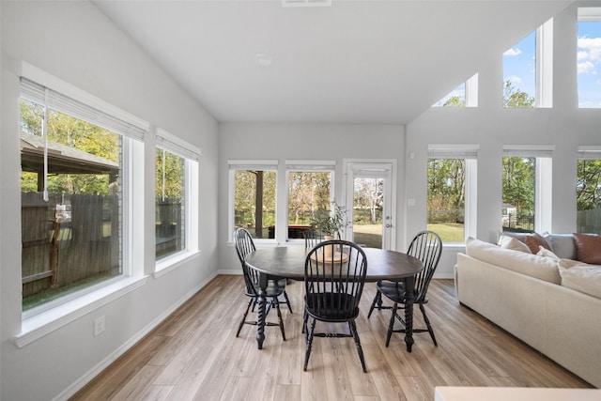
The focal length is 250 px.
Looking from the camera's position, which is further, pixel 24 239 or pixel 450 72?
pixel 450 72

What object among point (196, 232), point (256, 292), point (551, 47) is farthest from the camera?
point (551, 47)

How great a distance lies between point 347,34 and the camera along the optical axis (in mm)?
2033

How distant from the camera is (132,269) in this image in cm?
237

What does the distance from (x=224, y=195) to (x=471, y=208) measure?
4428mm

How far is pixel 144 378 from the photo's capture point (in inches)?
71.7

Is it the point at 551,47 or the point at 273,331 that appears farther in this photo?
the point at 551,47

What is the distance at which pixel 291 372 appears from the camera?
1.90 metres

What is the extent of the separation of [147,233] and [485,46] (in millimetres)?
3531

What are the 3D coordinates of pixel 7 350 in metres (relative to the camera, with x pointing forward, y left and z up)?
(1.27, 1.50, -0.77)

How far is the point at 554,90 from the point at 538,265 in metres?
4.05

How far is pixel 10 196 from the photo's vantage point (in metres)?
1.31

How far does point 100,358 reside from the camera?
186 cm

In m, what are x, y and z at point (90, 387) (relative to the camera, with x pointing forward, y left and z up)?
(1.72, 1.45, -1.29)

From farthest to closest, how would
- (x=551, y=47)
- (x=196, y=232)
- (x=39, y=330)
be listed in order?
1. (x=551, y=47)
2. (x=196, y=232)
3. (x=39, y=330)

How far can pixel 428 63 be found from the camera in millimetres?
2436

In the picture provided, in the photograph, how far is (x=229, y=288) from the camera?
12.1 feet

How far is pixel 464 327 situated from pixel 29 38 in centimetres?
415

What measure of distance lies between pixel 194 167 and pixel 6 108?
2400 mm

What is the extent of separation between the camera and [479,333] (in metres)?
2.51

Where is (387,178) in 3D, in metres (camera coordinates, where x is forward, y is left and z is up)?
(4.51, -1.57, 0.39)

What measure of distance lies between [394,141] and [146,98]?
3.76 m

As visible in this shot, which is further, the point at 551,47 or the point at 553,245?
the point at 551,47
